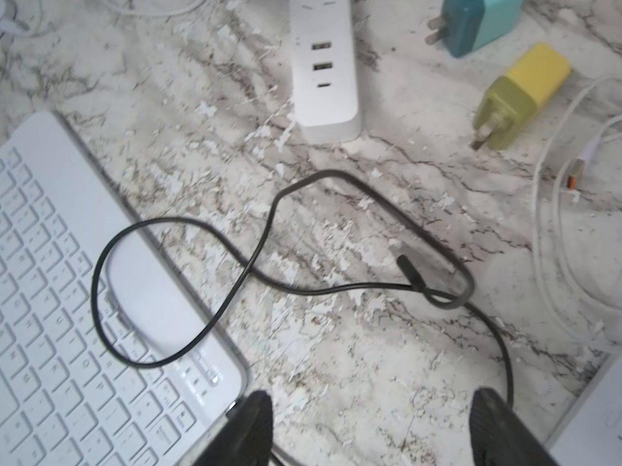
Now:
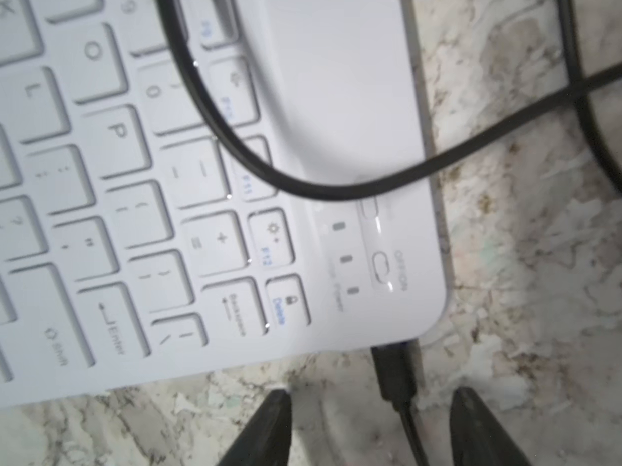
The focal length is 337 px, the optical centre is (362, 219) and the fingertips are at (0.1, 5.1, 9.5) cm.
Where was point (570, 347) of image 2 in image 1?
[310, 359]
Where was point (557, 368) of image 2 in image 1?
[311, 372]
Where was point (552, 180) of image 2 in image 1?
[262, 302]
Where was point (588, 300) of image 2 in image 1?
[303, 335]
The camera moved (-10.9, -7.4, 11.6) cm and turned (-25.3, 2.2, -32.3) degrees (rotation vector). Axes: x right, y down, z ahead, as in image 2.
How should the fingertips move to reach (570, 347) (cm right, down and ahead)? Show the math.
In image 1: (310, 359)
Lens distortion: small
Without the rotation = (310, 359) rotated by (25.3, -2.2, 32.3) degrees = (277, 161)
Parallax in x = 277 - 570 = -293 px
Pixels from centre = 277 - 362 = -85 px
Depth = (focal length · move right - pixels from centre · move ahead) / parallax = (337 · (-10.9) - (-85) · 11.6) / (-293) = (-3673.3 - (-986)) / (-293) = -2687.3 / (-293) = 9.2 cm
Right of the camera ≈ 5.6 cm
Down from the camera ≈ 3.3 cm
Offset = (right, down, depth) - fingertips = (5.6, 3.3, 9.2) - (0.1, 5.1, 9.5) = (5.5, -1.8, -0.3) cm
Between the fingers? no
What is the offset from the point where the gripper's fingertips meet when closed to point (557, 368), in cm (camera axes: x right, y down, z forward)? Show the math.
In image 1: (311, 372)
Lens distortion: small
Without the rotation = (311, 372) rotated by (25.3, -2.2, 32.3) degrees = (272, 172)
Parallax in x = 272 - 557 = -285 px
Pixels from centre = 272 - 362 = -90 px
Depth = (focal length · move right - pixels from centre · move ahead) / parallax = (337 · (-10.9) - (-90) · 11.6) / (-285) = (-3673.3 - (-1044)) / (-285) = -2629.3 / (-285) = 9.2 cm
Right of the camera ≈ 5.4 cm
Down from the camera ≈ 3.8 cm
Offset = (right, down, depth) - fingertips = (5.4, 3.8, 9.2) - (0.1, 5.1, 9.5) = (5.3, -1.3, -0.3) cm
Between the fingers? no
